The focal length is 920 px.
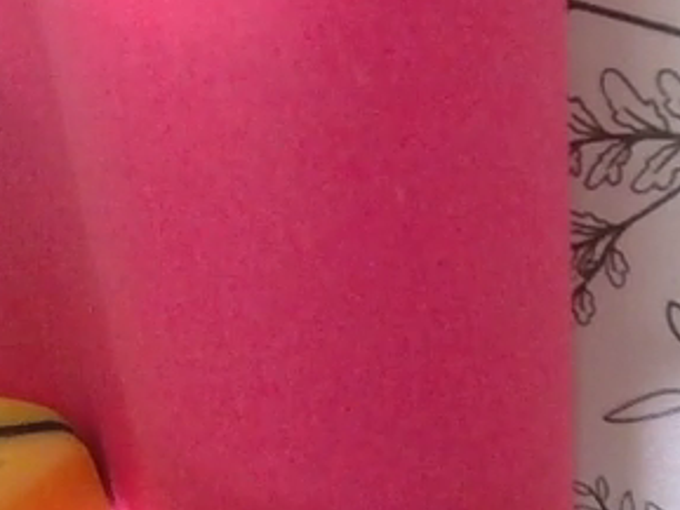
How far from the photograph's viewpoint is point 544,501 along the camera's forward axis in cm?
8.1

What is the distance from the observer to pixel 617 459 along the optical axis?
0.274ft

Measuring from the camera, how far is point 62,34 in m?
0.08

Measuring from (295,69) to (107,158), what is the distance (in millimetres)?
20

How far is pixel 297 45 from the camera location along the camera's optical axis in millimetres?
65

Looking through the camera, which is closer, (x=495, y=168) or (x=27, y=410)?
(x=495, y=168)

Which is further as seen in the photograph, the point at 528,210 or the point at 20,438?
the point at 20,438

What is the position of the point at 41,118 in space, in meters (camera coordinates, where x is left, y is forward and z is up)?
(0.030, 0.098, 0.014)

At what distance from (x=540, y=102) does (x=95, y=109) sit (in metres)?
0.04

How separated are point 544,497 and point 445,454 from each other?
0.01 m

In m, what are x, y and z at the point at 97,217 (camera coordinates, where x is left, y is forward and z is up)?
(0.021, 0.082, 0.003)

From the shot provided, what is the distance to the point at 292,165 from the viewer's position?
0.07 metres

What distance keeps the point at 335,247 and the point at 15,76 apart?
1.86 inches

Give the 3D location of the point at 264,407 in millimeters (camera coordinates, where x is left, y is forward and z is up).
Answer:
(6, 75, -13)

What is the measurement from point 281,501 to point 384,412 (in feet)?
0.04

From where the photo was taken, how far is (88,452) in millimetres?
110

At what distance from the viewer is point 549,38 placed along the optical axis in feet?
0.23

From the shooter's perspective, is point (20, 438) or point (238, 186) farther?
point (20, 438)

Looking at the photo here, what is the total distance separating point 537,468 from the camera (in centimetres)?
8.0

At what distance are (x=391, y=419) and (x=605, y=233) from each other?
0.080ft

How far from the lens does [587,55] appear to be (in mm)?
74
